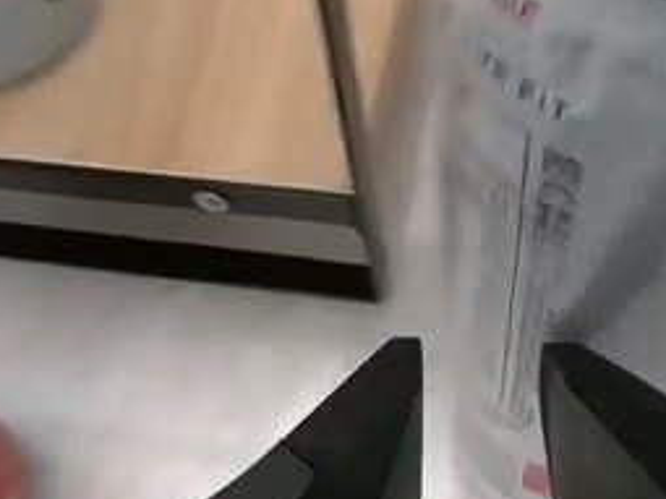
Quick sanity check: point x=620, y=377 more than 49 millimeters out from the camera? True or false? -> true
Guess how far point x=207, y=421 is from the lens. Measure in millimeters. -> 211 millimeters, roughly.
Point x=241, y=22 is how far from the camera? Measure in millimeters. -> Point x=241, y=22 sits about 216 millimeters away.
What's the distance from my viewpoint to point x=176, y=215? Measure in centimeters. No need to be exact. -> About 21 centimeters from the camera.
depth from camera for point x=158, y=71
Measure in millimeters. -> 210 millimeters or so.
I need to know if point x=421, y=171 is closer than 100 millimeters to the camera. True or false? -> false
